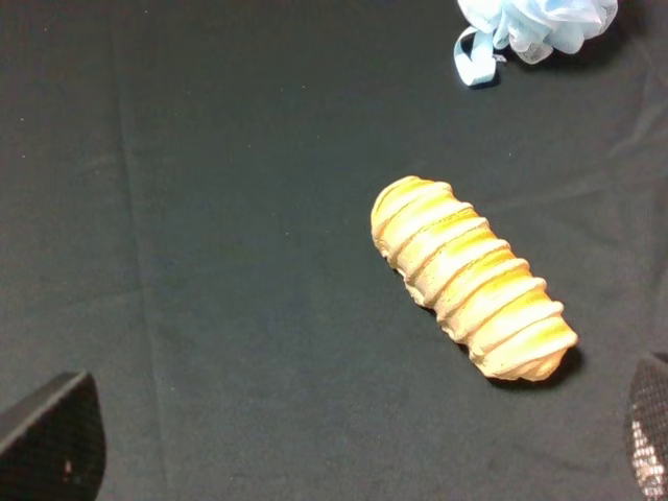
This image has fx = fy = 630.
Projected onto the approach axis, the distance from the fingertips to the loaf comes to 22.0 centimeters.
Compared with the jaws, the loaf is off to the right.
